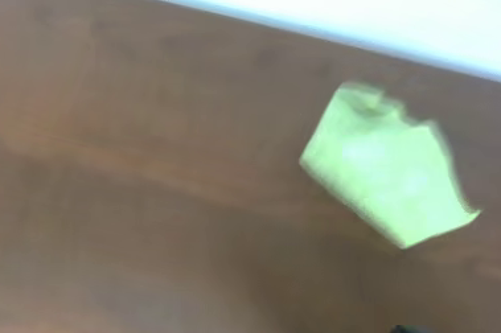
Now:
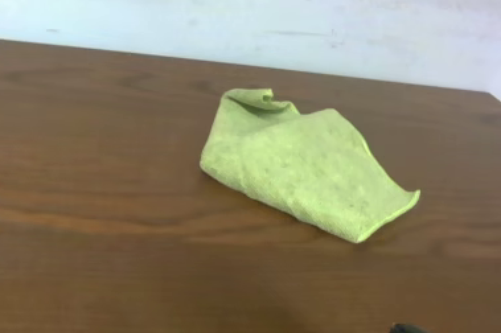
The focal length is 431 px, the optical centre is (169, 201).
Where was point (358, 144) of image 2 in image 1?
[439, 164]
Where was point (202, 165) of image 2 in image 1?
[302, 160]
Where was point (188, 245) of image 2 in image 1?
[277, 221]
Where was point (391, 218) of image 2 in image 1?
[441, 233]
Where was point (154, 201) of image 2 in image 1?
[260, 181]
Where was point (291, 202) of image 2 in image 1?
[361, 205]
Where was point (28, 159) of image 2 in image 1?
[175, 128]
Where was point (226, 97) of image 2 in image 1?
[339, 94]
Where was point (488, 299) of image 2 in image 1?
[491, 311]
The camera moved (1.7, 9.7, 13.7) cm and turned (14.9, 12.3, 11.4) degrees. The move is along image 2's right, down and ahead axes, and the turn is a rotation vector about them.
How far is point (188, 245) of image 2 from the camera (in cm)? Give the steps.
In image 1: (277, 221)
Lens distortion: small
Without the rotation = (277, 221) rotated by (-14.9, -12.3, -11.4) degrees = (198, 321)
Parallax in y = 321 - 245 = 76 px
Pixels from centre = 321 - 201 = 120 px
Depth = (focal length * move down - pixels from centre * move ahead) / parallax = (431 * 9.7 - 120 * 13.7) / 76 = (4180.7 - 1644) / 76 = 2536.7 / 76 = 33.4 cm
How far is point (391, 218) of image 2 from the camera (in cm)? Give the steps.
In image 1: (441, 233)
Lens distortion: small
Without the rotation = (441, 233) rotated by (-14.9, -12.3, -11.4) degrees = (344, 297)
Parallax in y = 297 - 218 = 79 px
Pixels from centre = 297 - 201 = 96 px
Depth = (focal length * move down - pixels from centre * move ahead) / parallax = (431 * 9.7 - 96 * 13.7) / 79 = (4180.7 - 1315.2) / 79 = 2865.5 / 79 = 36.3 cm
